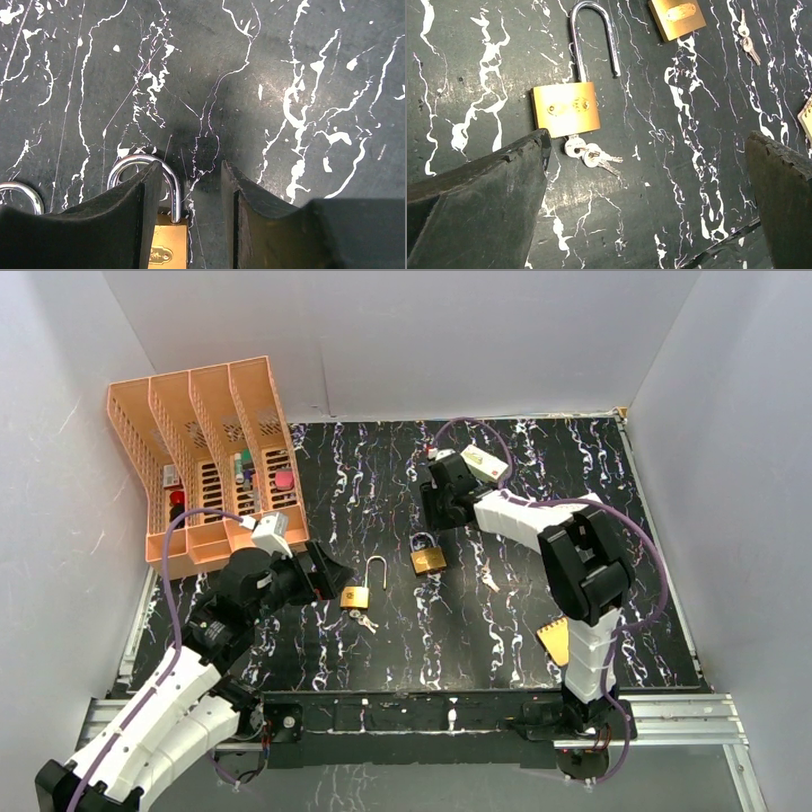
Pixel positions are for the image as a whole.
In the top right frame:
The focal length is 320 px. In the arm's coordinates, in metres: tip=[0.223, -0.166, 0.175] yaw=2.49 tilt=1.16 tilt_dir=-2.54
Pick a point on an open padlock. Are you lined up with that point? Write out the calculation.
Open padlock: at (565, 109)
Spot straight below the gripper: (542, 142)
Offset right in the image ≈ 0.014 m
Offset up in the image ≈ 0.030 m
Image right, in the arm's axes = (cos(yaw), sin(yaw)) = (cos(2.49), sin(2.49)) = (-0.795, 0.606)
Image up, in the arm's axes = (-sin(yaw), cos(yaw)) = (-0.606, -0.795)
Move = offset right · image right + offset up · image up = 0.014 · (-0.795, 0.606) + 0.030 · (-0.606, -0.795) = (-0.029, -0.015) m
Target = tip + move = (0.223, -0.166) + (-0.029, -0.015) = (0.194, -0.181) m
Length of the move = √((-0.029)² + (-0.015)²) = 0.033 m
Lined up (within 0.02 m)? 0.033 ≥ 0.02, so no
